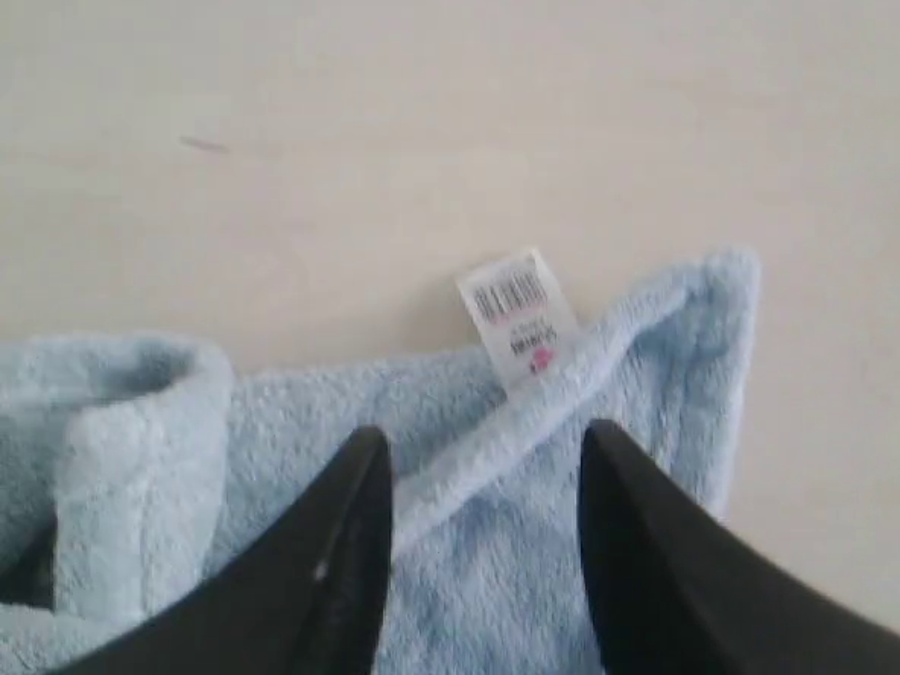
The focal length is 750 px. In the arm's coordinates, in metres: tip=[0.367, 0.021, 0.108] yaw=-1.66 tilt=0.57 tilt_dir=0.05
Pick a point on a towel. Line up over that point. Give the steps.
Towel: pixel (487, 555)
Spot straight below the gripper: (506, 458)
Offset right in the image ≈ -0.006 m
Offset up in the image ≈ -0.027 m
Image right, in the arm's axes = (cos(yaw), sin(yaw)) = (cos(-1.66), sin(-1.66)) = (-0.089, -0.996)
Image up, in the arm's axes = (-sin(yaw), cos(yaw)) = (0.996, -0.089)
Move = offset right × image right + offset up × image up = -0.006 × (-0.089, -0.996) + (-0.027) × (0.996, -0.089) = (-0.026, 0.008) m
Target = tip + move = (0.367, 0.021) + (-0.026, 0.008) = (0.341, 0.029) m
Length of the move = √((-0.026)² + 0.008²) = 0.027 m
Already lined up (within 0.02 m)? 0.027 ≥ 0.02, so no
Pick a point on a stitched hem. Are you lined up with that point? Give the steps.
Stitched hem: pixel (608, 344)
Spot straight below the gripper: (506, 458)
Offset right in the image ≈ 0.030 m
Offset up in the image ≈ 0.034 m
Image right, in the arm's axes = (cos(yaw), sin(yaw)) = (cos(-1.66), sin(-1.66)) = (-0.089, -0.996)
Image up, in the arm's axes = (-sin(yaw), cos(yaw)) = (0.996, -0.089)
Move = offset right × image right + offset up × image up = 0.030 × (-0.089, -0.996) + 0.034 × (0.996, -0.089) = (0.031, -0.033) m
Target = tip + move = (0.367, 0.021) + (0.031, -0.033) = (0.398, -0.012) m
Length of the move = √(0.031² + (-0.033)²) = 0.045 m
Lined up (within 0.02 m)? 0.045 ≥ 0.02, so no
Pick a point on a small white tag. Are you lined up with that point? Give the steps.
Small white tag: pixel (517, 315)
Spot straight below the gripper: (506, 458)
Offset right in the image ≈ 0.002 m
Offset up in the image ≈ 0.043 m
Image right, in the arm's axes = (cos(yaw), sin(yaw)) = (cos(-1.66), sin(-1.66)) = (-0.089, -0.996)
Image up, in the arm's axes = (-sin(yaw), cos(yaw)) = (0.996, -0.089)
Move = offset right × image right + offset up × image up = 0.002 × (-0.089, -0.996) + 0.043 × (0.996, -0.089) = (0.043, -0.006) m
Target = tip + move = (0.367, 0.021) + (0.043, -0.006) = (0.410, 0.015) m
Length of the move = √(0.043² + (-0.006)²) = 0.043 m
Lined up (within 0.02 m)? 0.043 ≥ 0.02, so no
